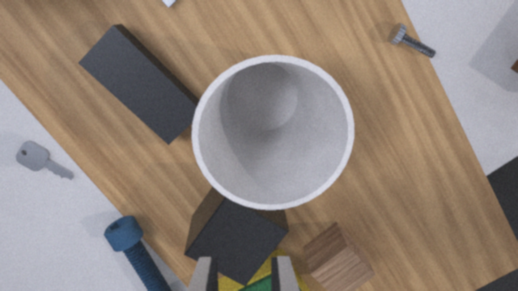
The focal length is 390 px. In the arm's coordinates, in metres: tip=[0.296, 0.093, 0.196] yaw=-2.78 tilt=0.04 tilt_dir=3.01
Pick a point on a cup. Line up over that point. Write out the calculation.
Cup: pixel (273, 132)
Where the gripper would land: (241, 152)
Gap right in the image ~ 0.023 m
Gap up in the image ~ 0.018 m
Image right, in the arm's axes = (cos(yaw), sin(yaw)) = (cos(-2.78), sin(-2.78)) = (-0.935, -0.354)
Image up, in the arm's axes = (-sin(yaw), cos(yaw)) = (0.354, -0.935)
Move = gap right * image right + gap up * image up = 0.023 * (-0.935, -0.354) + 0.018 * (0.354, -0.935) = (-0.015, -0.025) m
Target = tip + move = (0.296, 0.093) + (-0.015, -0.025) = (0.281, 0.068) m
Length of the move = sqrt((-0.015)**2 + (-0.025)**2) = 0.029 m
Lined up before moving (within 0.02 m)? 0.029 >= 0.02, so no
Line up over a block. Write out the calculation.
Block: pixel (234, 235)
Where the gripper would land: (241, 152)
Gap right in the image ~ -0.006 m
Gap up in the image ~ -0.037 m
Image right, in the arm's axes = (cos(yaw), sin(yaw)) = (cos(-2.78), sin(-2.78)) = (-0.935, -0.354)
Image up, in the arm's axes = (-sin(yaw), cos(yaw)) = (0.354, -0.935)
Move = gap right * image right + gap up * image up = -0.006 * (-0.935, -0.354) + (-0.037) * (0.354, -0.935) = (-0.007, 0.037) m
Target = tip + move = (0.296, 0.093) + (-0.007, 0.037) = (0.289, 0.130) m
Length of the move = sqrt((-0.007)**2 + 0.037**2) = 0.038 m
Lined up before moving (within 0.02 m)? 0.038 >= 0.02, so no
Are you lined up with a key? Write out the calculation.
Key: pixel (40, 160)
Where the gripper would land: (241, 152)
Gap right in the image ~ -0.145 m
Gap up in the image ~ -0.002 m
Image right, in the arm's axes = (cos(yaw), sin(yaw)) = (cos(-2.78), sin(-2.78)) = (-0.935, -0.354)
Image up, in the arm's axes = (-sin(yaw), cos(yaw)) = (0.354, -0.935)
Move = gap right * image right + gap up * image up = -0.145 * (-0.935, -0.354) + (-0.002) * (0.354, -0.935) = (0.135, 0.053) m
Target = tip + move = (0.296, 0.093) + (0.135, 0.053) = (0.431, 0.146) m
Length of the move = sqrt(0.135**2 + 0.053**2) = 0.145 m
Lined up (within 0.02 m)? 0.145 >= 0.02, so no
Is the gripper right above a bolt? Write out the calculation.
Bolt: pixel (135, 251)
Where the gripper would land: (241, 152)
Gap right in the image ~ -0.080 m
Gap up in the image ~ -0.071 m
Image right, in the arm's axes = (cos(yaw), sin(yaw)) = (cos(-2.78), sin(-2.78)) = (-0.935, -0.354)
Image up, in the arm's axes = (-sin(yaw), cos(yaw)) = (0.354, -0.935)
Move = gap right * image right + gap up * image up = -0.080 * (-0.935, -0.354) + (-0.071) * (0.354, -0.935) = (0.050, 0.095) m
Target = tip + move = (0.296, 0.093) + (0.050, 0.095) = (0.346, 0.188) m
Length of the move = sqrt(0.050**2 + 0.095**2) = 0.107 m
Lined up (within 0.02 m)? 0.107 >= 0.02, so no
